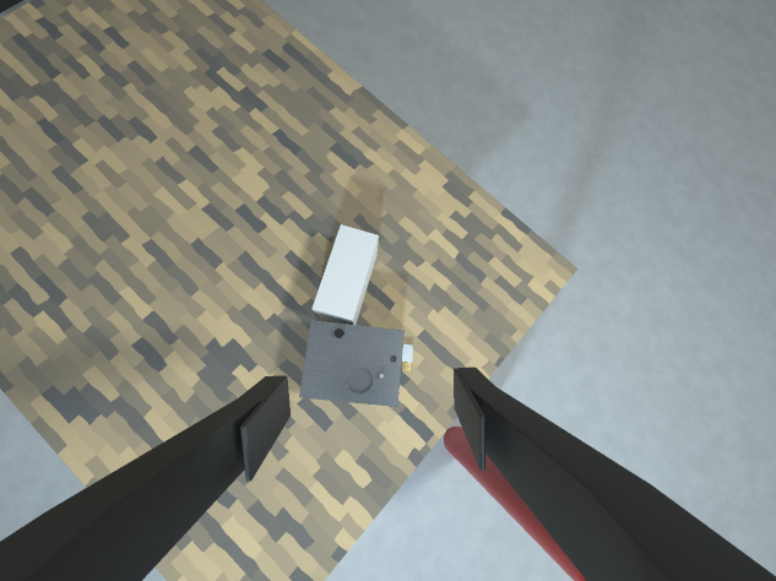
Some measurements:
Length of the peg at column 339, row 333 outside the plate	0.7 cm
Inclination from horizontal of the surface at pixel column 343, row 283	0°
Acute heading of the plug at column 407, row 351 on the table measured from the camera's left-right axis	87°
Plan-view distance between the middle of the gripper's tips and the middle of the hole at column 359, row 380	1.2 cm
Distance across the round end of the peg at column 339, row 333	1.1 cm
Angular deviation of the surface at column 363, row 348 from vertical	90°
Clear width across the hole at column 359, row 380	3.1 cm
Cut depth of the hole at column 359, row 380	0.3 cm
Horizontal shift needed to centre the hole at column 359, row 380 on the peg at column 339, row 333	5.9 cm
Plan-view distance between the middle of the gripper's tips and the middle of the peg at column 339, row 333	6.1 cm
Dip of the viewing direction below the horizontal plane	76°
